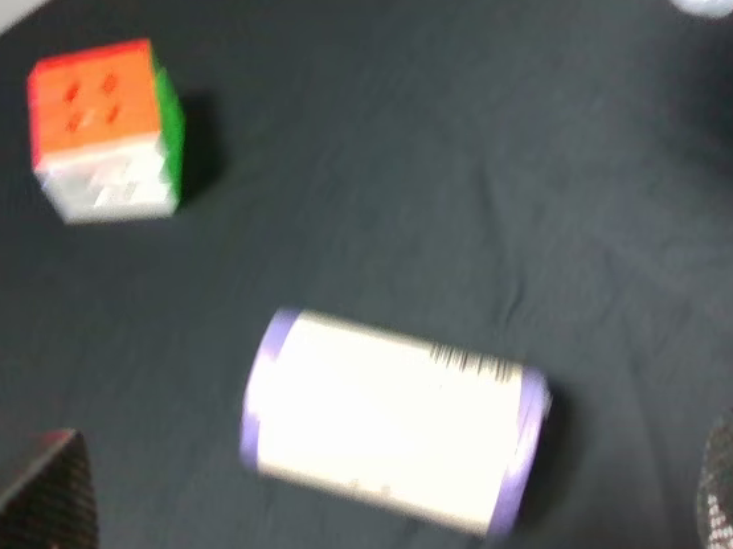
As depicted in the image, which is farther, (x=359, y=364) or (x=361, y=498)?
(x=361, y=498)

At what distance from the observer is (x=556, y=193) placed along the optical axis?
42.3cm

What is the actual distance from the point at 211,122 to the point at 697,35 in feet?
0.920

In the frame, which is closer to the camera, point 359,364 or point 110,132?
point 359,364

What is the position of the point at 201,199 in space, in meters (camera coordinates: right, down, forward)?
(-0.088, -0.040, 0.428)

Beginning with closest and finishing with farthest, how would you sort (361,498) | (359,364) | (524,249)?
1. (359,364)
2. (361,498)
3. (524,249)

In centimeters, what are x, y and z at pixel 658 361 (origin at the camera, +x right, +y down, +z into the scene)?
(13.7, 4.1, 38.2)

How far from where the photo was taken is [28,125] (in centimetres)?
45.2

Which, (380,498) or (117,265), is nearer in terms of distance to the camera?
(380,498)

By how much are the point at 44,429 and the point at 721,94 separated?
0.391 m

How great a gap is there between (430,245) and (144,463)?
17.4 centimetres

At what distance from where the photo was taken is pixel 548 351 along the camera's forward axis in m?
0.386

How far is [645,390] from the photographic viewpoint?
376mm

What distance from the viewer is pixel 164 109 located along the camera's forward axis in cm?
40.2

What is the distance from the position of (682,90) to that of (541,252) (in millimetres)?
130

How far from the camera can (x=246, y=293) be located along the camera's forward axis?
0.404 metres

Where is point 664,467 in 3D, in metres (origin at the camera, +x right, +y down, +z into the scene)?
(0.132, 0.086, 0.361)

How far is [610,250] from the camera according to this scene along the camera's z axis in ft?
1.337

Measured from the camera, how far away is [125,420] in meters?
0.379

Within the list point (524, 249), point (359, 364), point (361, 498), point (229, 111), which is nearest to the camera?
point (359, 364)

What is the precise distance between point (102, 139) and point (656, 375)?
28.2cm

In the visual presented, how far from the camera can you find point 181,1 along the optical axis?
1.598 ft

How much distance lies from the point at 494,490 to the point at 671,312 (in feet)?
0.464
